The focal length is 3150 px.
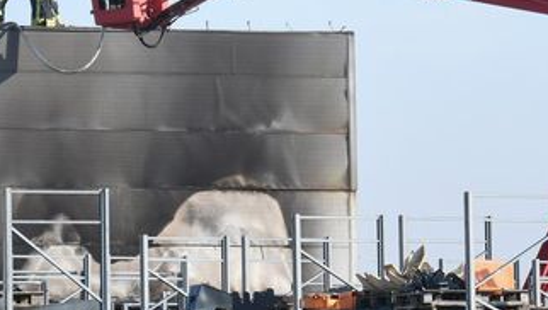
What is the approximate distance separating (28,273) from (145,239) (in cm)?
613

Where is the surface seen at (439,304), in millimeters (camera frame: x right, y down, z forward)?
(2825, 2535, 53853)

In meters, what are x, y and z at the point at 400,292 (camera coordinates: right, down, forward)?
(2.19, 2.36, 54.52)

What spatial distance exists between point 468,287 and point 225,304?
396 inches

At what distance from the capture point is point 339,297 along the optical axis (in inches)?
2324

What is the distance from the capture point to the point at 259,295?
60.2 metres

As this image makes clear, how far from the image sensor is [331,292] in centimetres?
6579

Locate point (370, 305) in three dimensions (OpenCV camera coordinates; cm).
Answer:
(168, 263, 5520)

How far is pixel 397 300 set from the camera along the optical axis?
54.6m

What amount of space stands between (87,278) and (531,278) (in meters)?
10.2

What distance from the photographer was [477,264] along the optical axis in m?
59.1

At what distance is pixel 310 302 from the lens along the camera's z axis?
60.8 meters

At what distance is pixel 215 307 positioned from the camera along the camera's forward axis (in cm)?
6089

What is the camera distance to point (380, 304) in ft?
181

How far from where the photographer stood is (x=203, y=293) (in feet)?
201

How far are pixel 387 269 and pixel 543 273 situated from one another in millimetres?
18150
